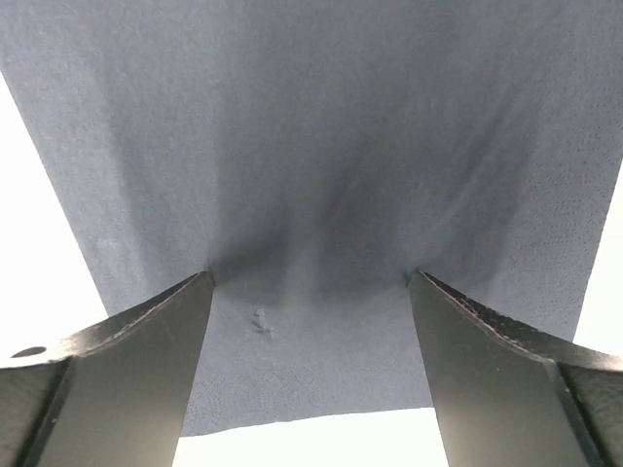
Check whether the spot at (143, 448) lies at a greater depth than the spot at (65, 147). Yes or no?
no

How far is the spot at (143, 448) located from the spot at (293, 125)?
Looks like 4.0 inches.

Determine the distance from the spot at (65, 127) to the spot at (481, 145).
Approximately 5.5 inches.

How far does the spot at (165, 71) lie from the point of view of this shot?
The depth is 4.6 inches.

